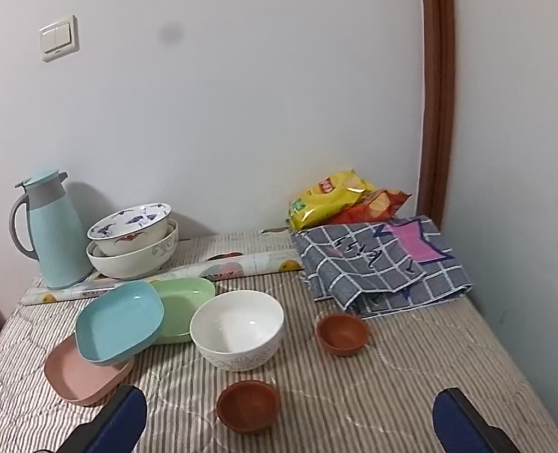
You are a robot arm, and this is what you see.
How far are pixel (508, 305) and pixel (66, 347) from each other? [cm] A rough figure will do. 78 centimeters
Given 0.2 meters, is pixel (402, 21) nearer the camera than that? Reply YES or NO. NO
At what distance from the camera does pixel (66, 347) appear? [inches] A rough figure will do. 17 inches
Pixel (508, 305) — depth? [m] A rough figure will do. 0.52 meters
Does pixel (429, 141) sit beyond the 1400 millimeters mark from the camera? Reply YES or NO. NO
